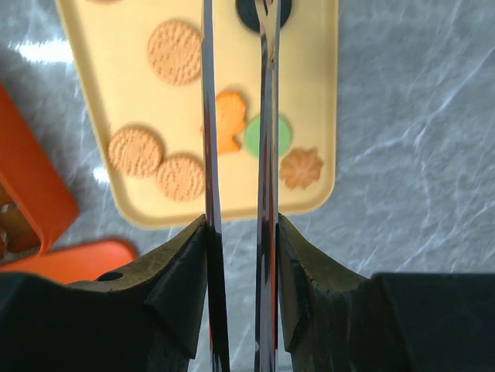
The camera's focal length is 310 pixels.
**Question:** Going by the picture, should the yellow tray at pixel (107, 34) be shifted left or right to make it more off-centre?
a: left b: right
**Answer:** a

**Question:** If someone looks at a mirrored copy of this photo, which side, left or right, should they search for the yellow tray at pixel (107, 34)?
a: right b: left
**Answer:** a

